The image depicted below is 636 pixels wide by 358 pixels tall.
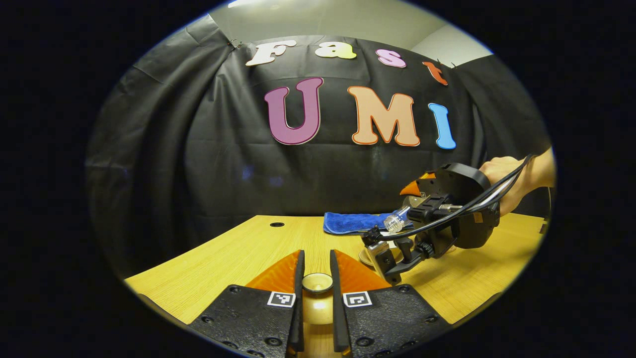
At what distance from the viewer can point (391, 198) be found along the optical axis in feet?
2.118

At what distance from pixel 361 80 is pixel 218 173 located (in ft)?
2.670

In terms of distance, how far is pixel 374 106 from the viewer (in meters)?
0.581

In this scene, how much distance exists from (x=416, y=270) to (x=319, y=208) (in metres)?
0.506

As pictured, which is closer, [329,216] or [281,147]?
[329,216]

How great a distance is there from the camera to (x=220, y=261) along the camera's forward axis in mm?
245

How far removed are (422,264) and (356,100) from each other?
2.247 ft

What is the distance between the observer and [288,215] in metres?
0.689

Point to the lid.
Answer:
(317, 282)

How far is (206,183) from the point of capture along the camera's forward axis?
56.8 cm

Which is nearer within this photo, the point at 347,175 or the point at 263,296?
the point at 263,296

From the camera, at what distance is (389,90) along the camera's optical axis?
58.5cm

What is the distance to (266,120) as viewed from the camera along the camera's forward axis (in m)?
0.637

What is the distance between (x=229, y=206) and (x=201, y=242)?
0.846ft

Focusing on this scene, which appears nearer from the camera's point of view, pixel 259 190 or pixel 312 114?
pixel 312 114

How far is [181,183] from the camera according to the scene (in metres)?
0.506

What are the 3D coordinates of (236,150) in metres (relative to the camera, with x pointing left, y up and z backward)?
(0.363, 0.163, -0.637)

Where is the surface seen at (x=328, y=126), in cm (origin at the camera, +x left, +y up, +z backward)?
(-4.4, 26.2, -61.3)
